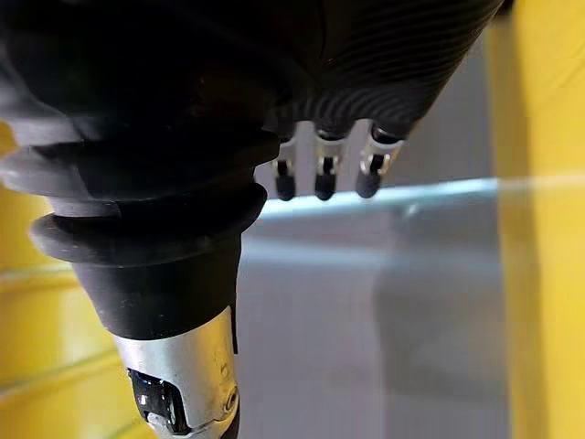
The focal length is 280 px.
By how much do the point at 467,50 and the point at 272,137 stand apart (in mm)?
59

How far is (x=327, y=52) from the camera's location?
0.065 meters

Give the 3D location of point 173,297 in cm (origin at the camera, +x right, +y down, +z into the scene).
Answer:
(-2.9, 1.7, 7.1)

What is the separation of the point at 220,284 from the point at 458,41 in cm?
8.8

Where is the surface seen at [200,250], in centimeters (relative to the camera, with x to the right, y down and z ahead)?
(-1.9, 0.4, 6.2)

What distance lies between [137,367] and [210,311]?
2.8cm

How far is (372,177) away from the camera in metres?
0.181

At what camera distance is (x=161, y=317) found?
0.241 feet

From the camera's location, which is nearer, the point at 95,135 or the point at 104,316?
the point at 95,135

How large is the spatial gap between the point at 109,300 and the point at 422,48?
101 millimetres

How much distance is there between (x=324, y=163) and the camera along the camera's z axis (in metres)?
0.187

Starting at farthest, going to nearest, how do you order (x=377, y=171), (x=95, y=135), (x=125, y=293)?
(x=377, y=171) > (x=125, y=293) > (x=95, y=135)

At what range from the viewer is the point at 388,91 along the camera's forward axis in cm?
8.3

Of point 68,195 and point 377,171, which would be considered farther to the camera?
point 377,171

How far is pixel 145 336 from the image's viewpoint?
77 mm

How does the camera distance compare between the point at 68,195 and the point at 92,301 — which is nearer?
the point at 68,195

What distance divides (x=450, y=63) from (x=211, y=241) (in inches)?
3.10

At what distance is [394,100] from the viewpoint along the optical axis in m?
0.087

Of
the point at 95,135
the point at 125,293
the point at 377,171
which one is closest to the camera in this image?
the point at 95,135

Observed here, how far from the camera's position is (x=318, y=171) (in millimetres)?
197

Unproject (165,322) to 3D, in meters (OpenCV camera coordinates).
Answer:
(-0.032, 0.025, 0.074)

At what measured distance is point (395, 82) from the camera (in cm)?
8.0
